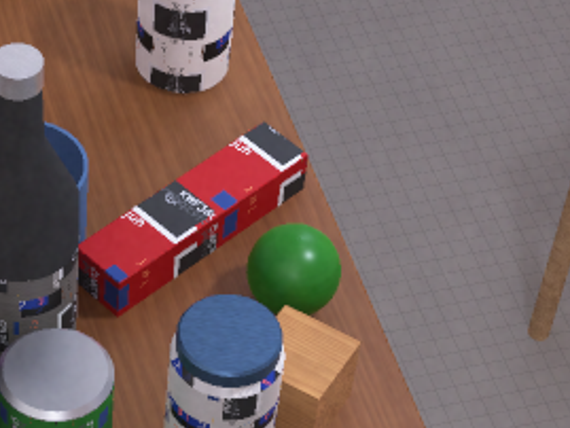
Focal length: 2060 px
Which of the can near column 54, row 420 and the spot at pixel column 229, row 198 is at the greater distance from the camera?
spot at pixel column 229, row 198
Which object, the spot at pixel column 329, row 384 or the spot at pixel column 229, row 140, has more distance to the camera?
spot at pixel column 229, row 140
What's the z-distance of the spot at pixel column 166, row 257 from the camera in centimetres? Number only.
145
Relative to the camera, is the spot at pixel column 327, row 291 nearer than the spot at pixel column 340, row 179?
Yes.
Could you estimate how far the cube near column 312, row 378 is from the camera in centimetres? Number only.
136
Let me know the depth of the spot at pixel column 104, row 393. Measure in centimetres. Number only.
127
